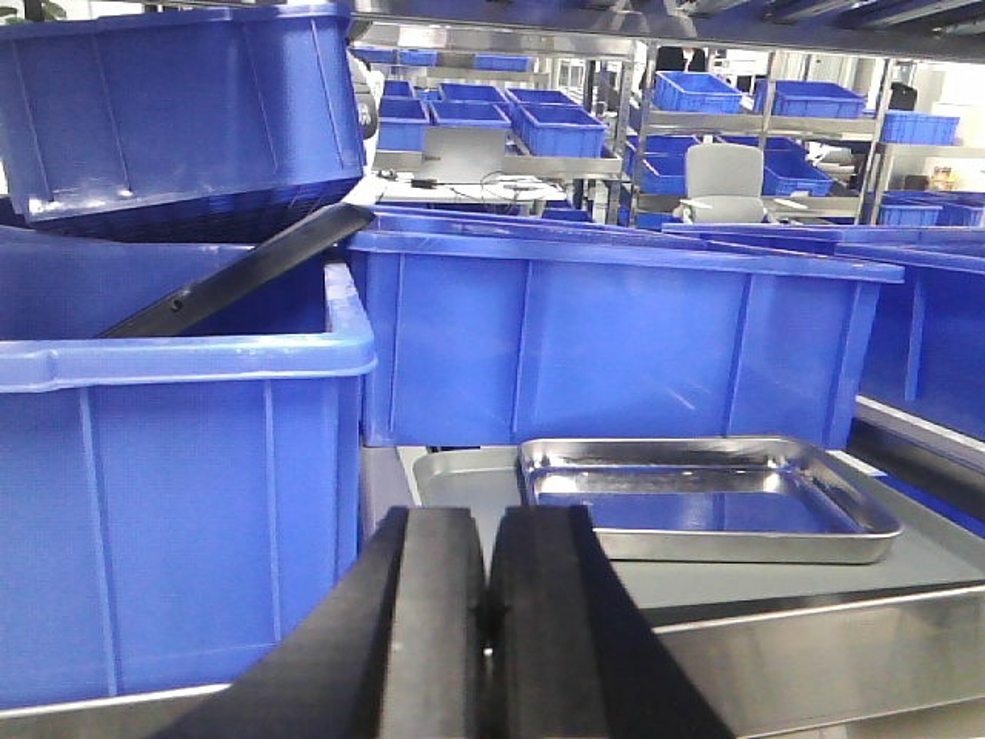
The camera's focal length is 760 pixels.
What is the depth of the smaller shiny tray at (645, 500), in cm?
53.2
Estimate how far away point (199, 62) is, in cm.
70.3
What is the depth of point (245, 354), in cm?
29.7
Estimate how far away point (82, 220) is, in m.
0.682
